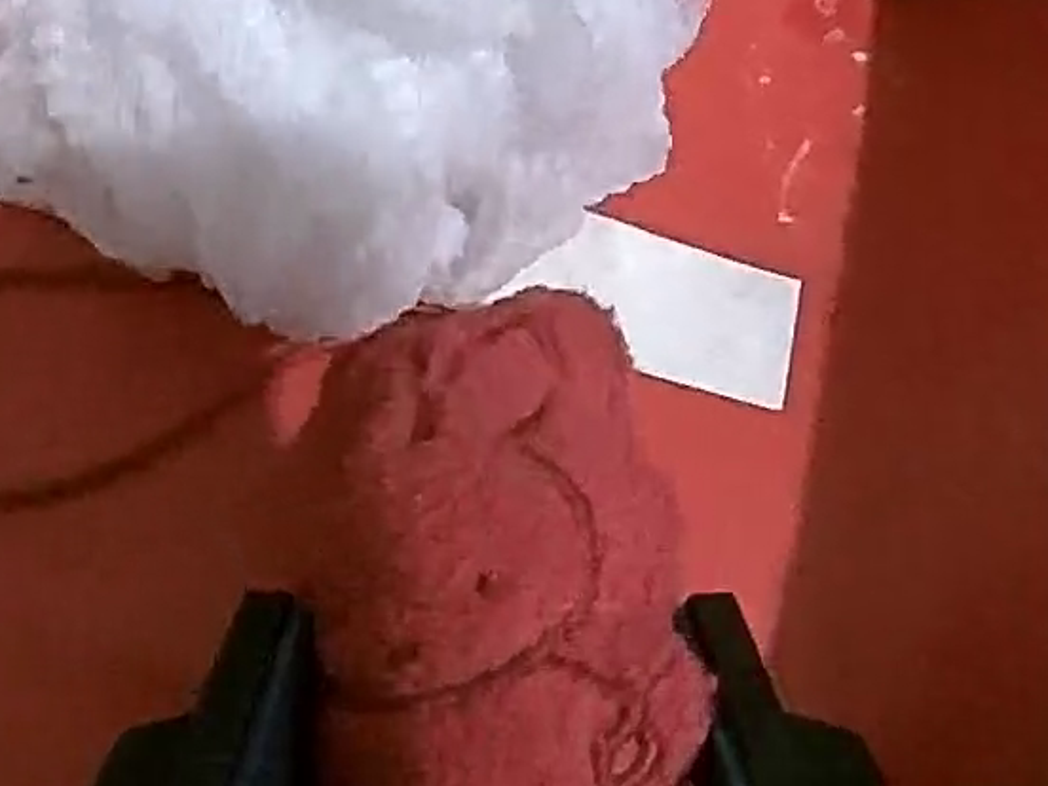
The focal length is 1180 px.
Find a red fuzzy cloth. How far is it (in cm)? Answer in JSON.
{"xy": [515, 709], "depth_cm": 9.5}
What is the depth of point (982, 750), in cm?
11.4
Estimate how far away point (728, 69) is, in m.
0.172
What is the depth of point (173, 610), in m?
0.126
